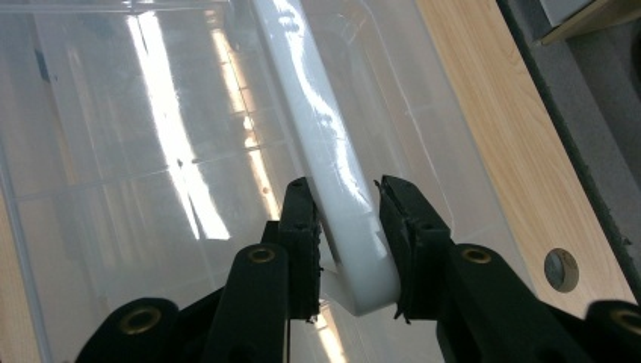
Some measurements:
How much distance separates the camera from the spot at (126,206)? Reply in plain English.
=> Looks like 11.0 in.
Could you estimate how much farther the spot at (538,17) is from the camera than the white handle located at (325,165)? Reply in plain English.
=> It's 46.1 in farther away.
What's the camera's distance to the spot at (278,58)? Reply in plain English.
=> Its depth is about 4.1 in.
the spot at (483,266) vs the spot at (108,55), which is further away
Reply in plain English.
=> The spot at (108,55) lies farther out.
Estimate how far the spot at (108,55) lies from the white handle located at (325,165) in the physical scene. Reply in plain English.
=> Somewhere around 11.8 in.
